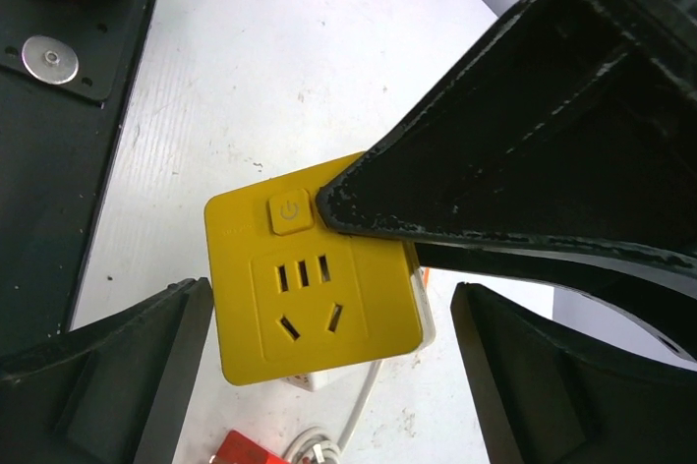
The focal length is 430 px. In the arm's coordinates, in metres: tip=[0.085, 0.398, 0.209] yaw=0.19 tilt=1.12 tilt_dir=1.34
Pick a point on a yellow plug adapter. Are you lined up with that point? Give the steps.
Yellow plug adapter: at (322, 305)
Spot straight below the gripper: (330, 287)
Error right in the picture ≈ -0.023 m
Error up in the picture ≈ -0.004 m
Picture right, in the arm's axes = (cos(yaw), sin(yaw)) = (cos(0.19), sin(0.19)) = (0.982, 0.189)
Picture up, in the arm's axes = (-sin(yaw), cos(yaw)) = (-0.189, 0.982)
Move = error right × picture right + error up × picture up = -0.023 × (0.982, 0.189) + (-0.004) × (-0.189, 0.982) = (-0.022, -0.008) m
New position = tip + move = (0.085, 0.398) + (-0.022, -0.008) = (0.063, 0.390) m
Distance to move = √((-0.022)² + (-0.008)²) = 0.023 m
Lined up (within 0.02 m)? 0.023 ≥ 0.02, so no
